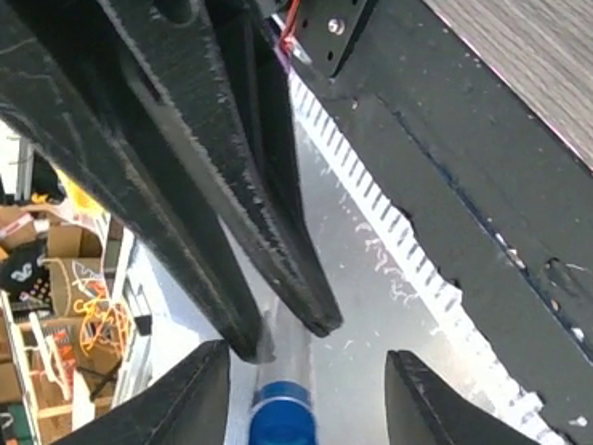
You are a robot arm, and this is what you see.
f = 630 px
Pixel 172,12 is how far from the camera?

4.7 inches

Now find how far pixel 263,228 is from pixel 52,274.

164.4 inches

What's the camera's distance to pixel 52,274?

157.6 inches

how far away is pixel 141,61 from the camera in this shot

4.8 inches

What's the distance from my viewpoint to pixel 290,344?

5.3 inches

What distance is pixel 585,213 from the camera at?

11.4 inches

From this vantage point, how far off is pixel 180,388?

4.2 inches

Compute the depth of pixel 263,228 in camera coordinates.

5.3 inches

